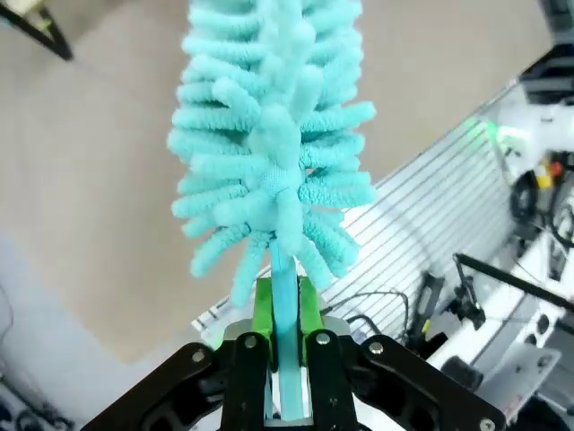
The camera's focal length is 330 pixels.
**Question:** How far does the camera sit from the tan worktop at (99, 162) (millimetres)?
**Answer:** It's roughly 353 millimetres from the lens.

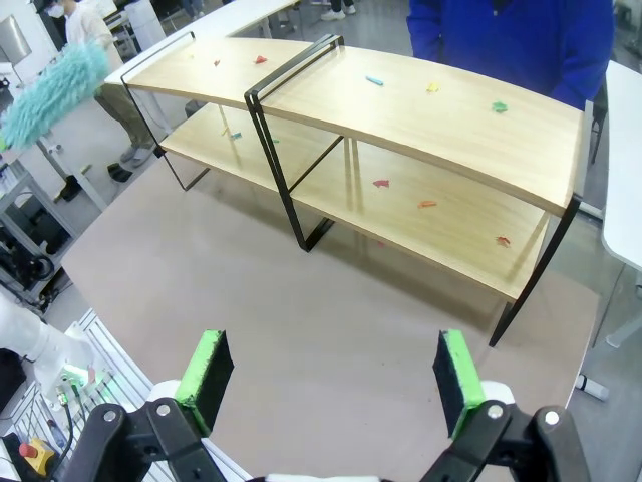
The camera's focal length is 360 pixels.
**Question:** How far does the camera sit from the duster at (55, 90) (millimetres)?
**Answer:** It's roughly 463 millimetres from the lens.

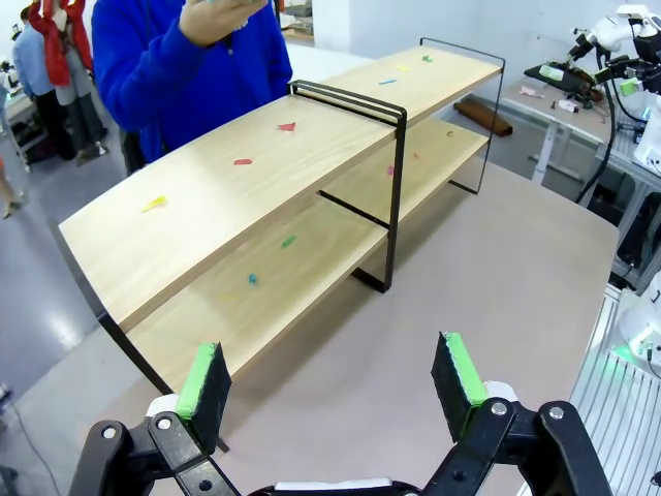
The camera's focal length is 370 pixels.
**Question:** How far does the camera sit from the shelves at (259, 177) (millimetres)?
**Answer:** It's roughly 390 millimetres from the lens.

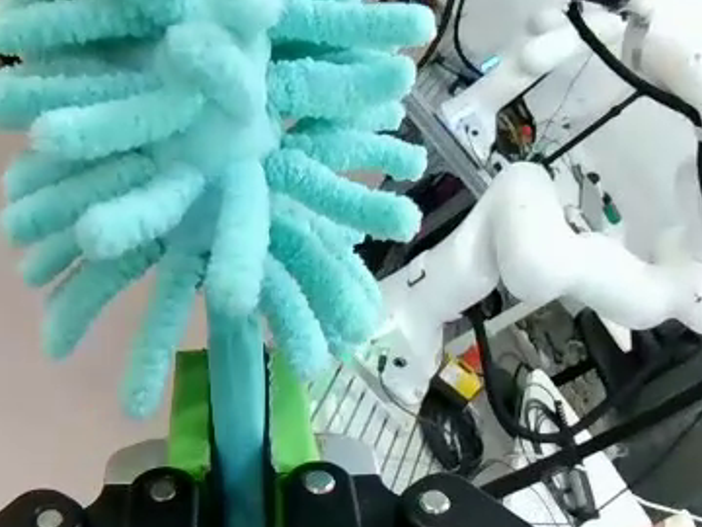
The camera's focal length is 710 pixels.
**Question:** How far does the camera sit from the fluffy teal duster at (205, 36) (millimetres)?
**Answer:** It's roughly 87 millimetres from the lens.

